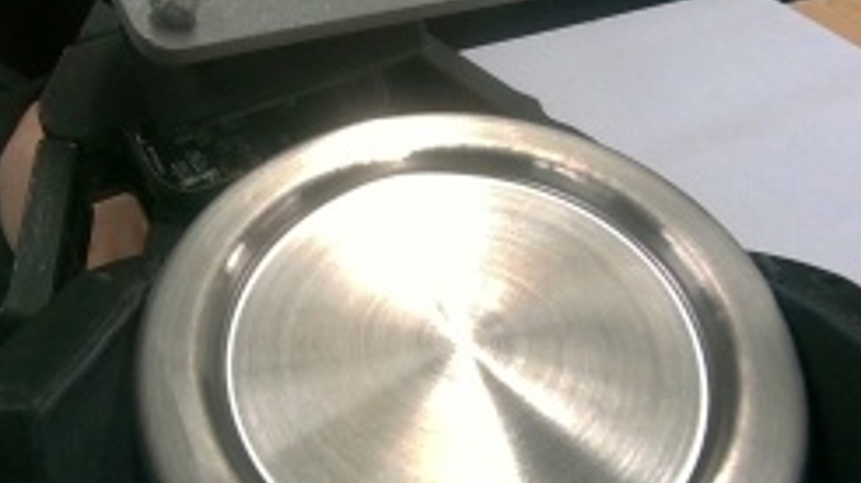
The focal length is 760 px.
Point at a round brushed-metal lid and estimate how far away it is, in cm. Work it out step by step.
Location: (470, 397)
Endpoints: (138, 393), (799, 393)
Span in the image = 799 - 138 = 661 px
True span: about 6.4 cm
Depth = focal length * true span / span in the image = 760 * 6.4 / 661 = 7.4 cm
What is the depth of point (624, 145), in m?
0.410
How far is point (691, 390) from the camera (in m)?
0.073
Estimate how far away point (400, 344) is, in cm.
7.6
